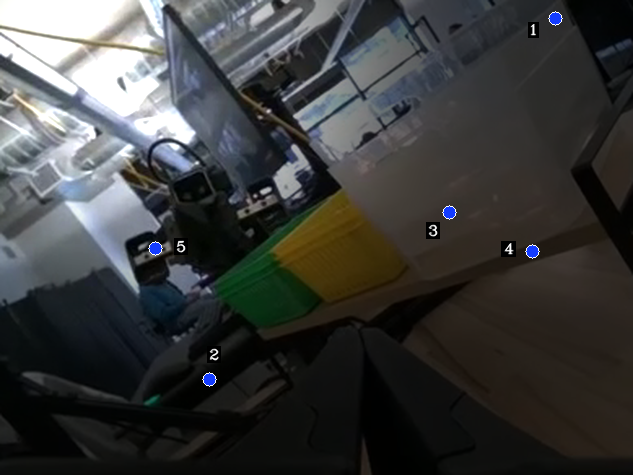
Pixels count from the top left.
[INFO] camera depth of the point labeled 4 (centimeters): 31.8
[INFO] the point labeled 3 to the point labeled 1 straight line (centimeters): 15.5
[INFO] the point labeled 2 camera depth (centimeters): 105.9
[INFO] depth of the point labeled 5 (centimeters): 58.8
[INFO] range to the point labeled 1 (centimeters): 36.0
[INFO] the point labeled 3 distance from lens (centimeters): 33.6
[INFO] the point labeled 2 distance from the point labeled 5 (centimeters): 54.8
